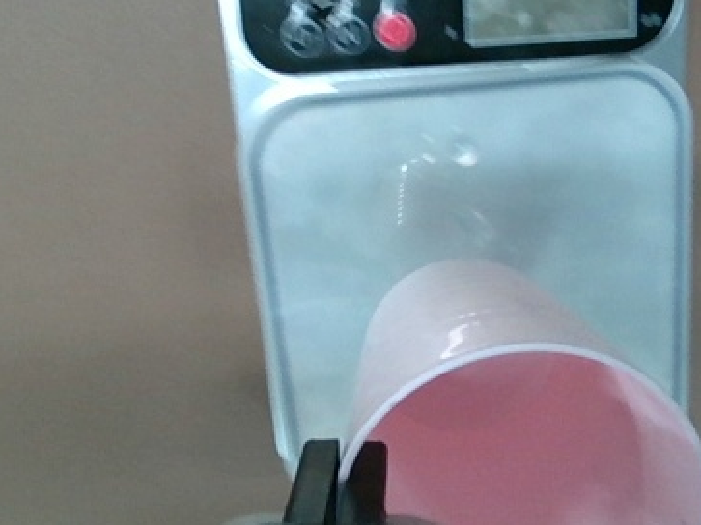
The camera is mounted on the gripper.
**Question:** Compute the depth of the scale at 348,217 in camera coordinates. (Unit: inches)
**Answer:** 9.5 inches

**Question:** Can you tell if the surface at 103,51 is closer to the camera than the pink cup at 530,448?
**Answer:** no

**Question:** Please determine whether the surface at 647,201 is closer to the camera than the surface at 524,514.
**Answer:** no

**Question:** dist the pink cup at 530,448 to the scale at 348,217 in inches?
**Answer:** 3.5 inches

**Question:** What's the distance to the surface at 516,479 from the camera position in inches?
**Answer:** 7.8 inches

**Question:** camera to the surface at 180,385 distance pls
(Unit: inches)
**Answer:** 11.8 inches

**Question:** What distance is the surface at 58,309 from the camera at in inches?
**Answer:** 11.3 inches

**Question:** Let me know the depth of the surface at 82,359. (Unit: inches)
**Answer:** 11.6 inches

